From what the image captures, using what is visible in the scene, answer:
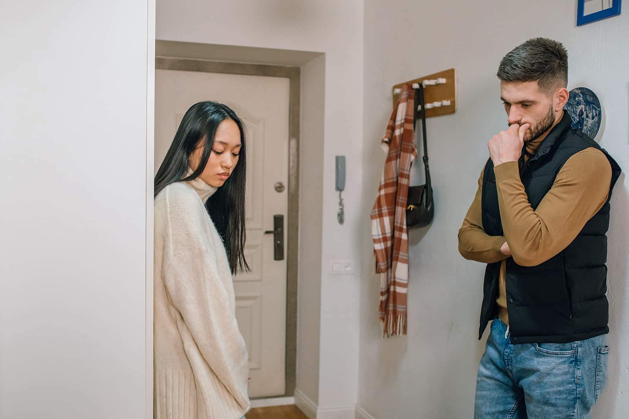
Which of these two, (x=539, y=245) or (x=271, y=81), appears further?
(x=271, y=81)

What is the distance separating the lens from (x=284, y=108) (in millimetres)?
3492

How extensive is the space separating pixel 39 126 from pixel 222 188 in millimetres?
440

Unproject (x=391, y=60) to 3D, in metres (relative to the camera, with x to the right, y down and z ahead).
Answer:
(0.39, -0.75, 2.95)

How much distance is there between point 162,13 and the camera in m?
2.92

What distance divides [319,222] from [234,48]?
104cm

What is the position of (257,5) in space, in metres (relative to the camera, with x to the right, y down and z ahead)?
(-0.30, -1.06, 3.04)

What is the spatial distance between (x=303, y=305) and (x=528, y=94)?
2195mm

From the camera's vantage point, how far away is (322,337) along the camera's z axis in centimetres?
324

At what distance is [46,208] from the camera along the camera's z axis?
1279 mm

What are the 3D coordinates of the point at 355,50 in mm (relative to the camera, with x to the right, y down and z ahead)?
(224, -875, 3238)

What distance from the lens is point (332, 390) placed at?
3264 millimetres

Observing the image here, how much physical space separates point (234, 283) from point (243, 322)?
233mm

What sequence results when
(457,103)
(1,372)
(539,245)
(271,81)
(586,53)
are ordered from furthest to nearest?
(271,81), (457,103), (586,53), (539,245), (1,372)

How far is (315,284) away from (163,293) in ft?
6.47

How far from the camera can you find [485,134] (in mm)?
2238

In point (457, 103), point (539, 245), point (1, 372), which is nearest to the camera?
point (1, 372)

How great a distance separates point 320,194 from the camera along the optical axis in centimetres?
326

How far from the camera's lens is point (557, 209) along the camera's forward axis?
4.84 feet

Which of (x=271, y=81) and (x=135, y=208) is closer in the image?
(x=135, y=208)

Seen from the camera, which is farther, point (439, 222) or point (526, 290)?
point (439, 222)

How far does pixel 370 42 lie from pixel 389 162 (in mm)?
826

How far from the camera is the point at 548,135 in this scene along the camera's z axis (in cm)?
160
